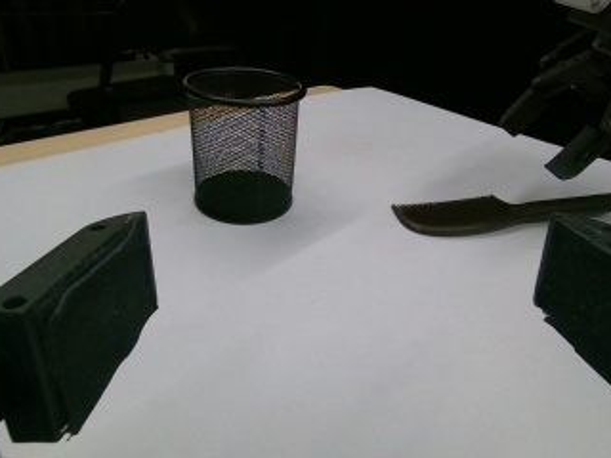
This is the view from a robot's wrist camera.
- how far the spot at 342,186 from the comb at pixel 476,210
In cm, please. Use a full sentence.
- The vector from the spot at 342,186 to the comb at pixel 476,210 has a length of 12.3 centimeters.
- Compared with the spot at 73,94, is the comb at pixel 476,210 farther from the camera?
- nope
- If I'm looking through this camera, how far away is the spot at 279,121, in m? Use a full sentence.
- From where the picture was taken, the spot at 279,121 is about 0.291 meters away.
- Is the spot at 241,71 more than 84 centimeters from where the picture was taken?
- nope
